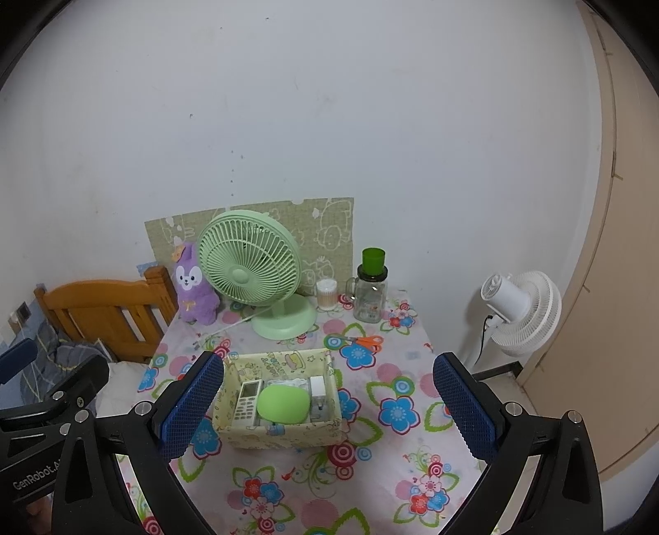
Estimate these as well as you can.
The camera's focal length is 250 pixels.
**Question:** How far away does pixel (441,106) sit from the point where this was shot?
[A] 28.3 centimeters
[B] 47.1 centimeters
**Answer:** B

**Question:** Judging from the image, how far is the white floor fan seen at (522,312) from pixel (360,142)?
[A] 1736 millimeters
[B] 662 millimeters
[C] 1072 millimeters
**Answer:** B

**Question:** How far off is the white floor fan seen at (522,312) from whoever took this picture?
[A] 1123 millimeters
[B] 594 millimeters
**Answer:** B

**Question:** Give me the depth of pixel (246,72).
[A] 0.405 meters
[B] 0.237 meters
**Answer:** A

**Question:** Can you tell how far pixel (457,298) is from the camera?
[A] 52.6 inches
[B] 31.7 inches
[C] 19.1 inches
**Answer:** B

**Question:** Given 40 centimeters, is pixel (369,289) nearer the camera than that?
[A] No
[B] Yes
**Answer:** A

